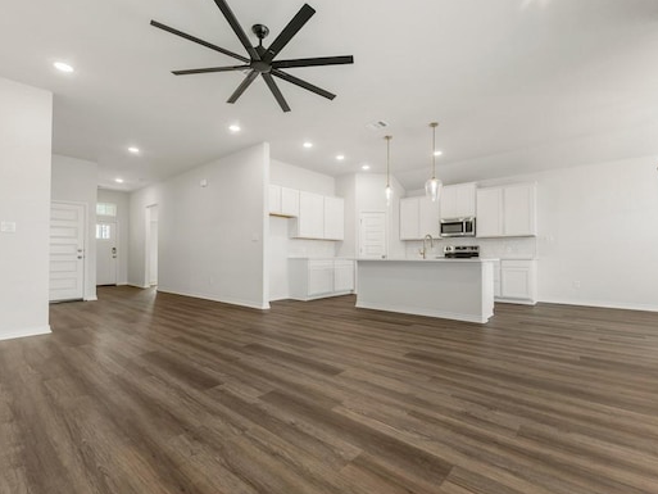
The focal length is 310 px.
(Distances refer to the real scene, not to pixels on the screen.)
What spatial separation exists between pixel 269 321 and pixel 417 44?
12.2 feet

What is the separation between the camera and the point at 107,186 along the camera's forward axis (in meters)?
9.13

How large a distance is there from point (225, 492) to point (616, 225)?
7.19 meters

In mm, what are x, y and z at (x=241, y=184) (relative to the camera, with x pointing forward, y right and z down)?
(5887, -1629, -1193)

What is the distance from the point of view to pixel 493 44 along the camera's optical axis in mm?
2784

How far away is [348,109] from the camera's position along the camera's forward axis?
418cm

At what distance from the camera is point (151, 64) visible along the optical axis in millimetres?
3285

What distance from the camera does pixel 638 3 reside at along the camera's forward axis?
2280 mm

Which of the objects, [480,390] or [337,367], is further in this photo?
[337,367]

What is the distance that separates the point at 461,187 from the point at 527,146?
5.22ft

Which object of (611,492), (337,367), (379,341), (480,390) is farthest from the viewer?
(379,341)

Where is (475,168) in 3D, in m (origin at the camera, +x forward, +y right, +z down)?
(6.50, 3.21, -1.71)

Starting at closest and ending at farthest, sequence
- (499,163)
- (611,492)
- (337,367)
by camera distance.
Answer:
(611,492), (337,367), (499,163)

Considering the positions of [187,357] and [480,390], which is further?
[187,357]

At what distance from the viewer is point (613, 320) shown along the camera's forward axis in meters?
4.27

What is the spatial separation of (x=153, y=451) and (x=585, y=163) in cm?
760

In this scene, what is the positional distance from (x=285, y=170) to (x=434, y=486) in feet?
20.6

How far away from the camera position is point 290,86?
11.8 ft

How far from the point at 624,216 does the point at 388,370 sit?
5.88 metres

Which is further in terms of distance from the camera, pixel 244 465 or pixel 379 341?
pixel 379 341

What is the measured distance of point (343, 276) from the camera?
23.8 ft

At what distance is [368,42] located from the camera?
283 centimetres

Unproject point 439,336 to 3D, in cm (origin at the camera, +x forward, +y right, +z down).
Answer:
(345, 128, 103)
